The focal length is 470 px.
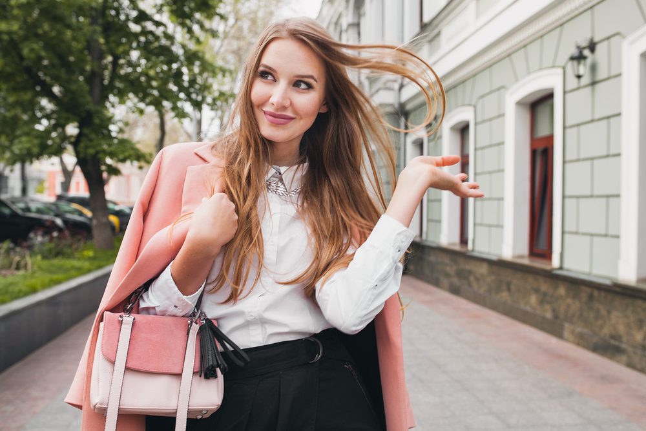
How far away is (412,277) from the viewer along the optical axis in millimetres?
11031

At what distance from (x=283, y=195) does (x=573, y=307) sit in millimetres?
5009

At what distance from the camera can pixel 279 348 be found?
1.36 meters

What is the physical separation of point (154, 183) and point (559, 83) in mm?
5786

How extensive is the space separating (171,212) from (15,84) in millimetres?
9890

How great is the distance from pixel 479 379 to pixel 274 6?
59.9 ft

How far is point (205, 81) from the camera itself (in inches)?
441

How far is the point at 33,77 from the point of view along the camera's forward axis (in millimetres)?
8930

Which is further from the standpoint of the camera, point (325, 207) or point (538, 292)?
point (538, 292)

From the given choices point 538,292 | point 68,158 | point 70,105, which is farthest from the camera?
point 68,158

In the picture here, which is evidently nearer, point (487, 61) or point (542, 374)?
point (542, 374)

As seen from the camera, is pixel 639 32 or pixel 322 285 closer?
pixel 322 285

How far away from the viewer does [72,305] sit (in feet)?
20.5

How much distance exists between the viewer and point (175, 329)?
1.25 metres

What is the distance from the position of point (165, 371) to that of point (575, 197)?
5564 mm

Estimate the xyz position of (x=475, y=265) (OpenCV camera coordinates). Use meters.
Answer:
(2.56, 0.84, 7.91)

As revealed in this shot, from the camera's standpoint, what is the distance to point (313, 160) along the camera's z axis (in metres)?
1.74

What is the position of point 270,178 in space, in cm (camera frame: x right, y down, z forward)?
(-18, -13, 160)

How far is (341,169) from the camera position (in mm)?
1728

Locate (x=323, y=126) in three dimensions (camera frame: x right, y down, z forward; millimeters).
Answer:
(4, -336, 1777)

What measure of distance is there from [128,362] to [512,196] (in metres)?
6.65

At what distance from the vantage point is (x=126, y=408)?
116 centimetres

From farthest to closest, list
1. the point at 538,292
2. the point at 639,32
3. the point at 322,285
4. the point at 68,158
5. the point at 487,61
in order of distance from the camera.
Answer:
the point at 68,158
the point at 487,61
the point at 538,292
the point at 639,32
the point at 322,285
